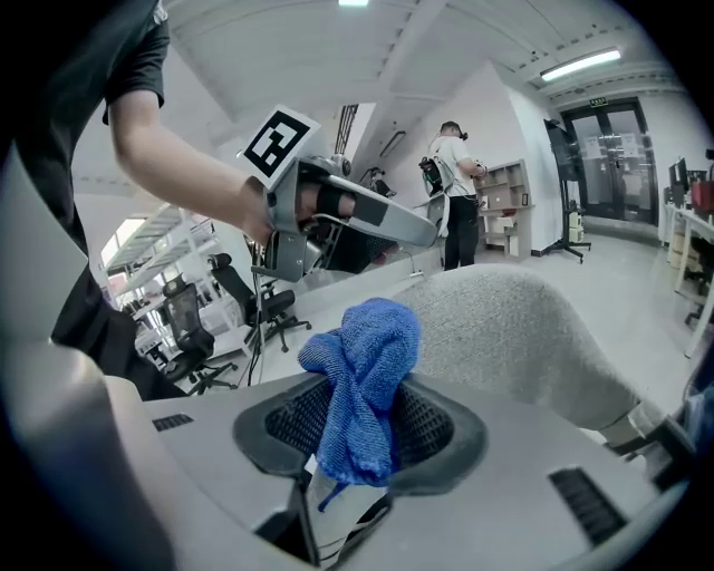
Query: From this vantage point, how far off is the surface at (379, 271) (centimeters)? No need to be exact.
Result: Relative to the camera, the surface at (379, 271) sits at a depth of 243 centimeters.
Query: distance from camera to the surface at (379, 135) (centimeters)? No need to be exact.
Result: The camera sees the surface at (379, 135) at a depth of 314 centimeters.
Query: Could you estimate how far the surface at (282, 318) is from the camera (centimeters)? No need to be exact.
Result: In this image, the depth of the surface at (282, 318) is roughly 186 centimeters.
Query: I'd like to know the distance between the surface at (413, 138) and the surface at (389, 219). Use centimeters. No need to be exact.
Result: From the surface at (413, 138) to the surface at (389, 219) it is 460 centimeters.
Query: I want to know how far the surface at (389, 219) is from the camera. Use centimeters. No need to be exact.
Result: Seen from the camera, the surface at (389, 219) lies at a depth of 13 centimeters.
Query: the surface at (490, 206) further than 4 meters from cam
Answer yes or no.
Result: no
